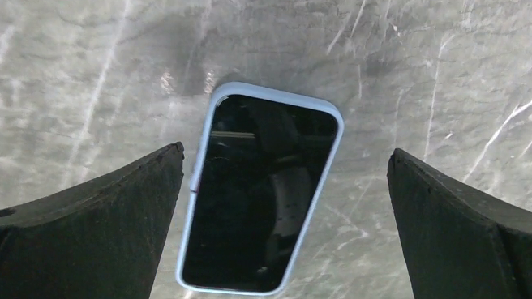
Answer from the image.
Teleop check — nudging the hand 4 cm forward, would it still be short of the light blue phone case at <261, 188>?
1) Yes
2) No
2
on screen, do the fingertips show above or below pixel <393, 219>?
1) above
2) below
1
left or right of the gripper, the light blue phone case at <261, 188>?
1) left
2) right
1
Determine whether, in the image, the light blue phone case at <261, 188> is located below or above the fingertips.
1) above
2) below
2
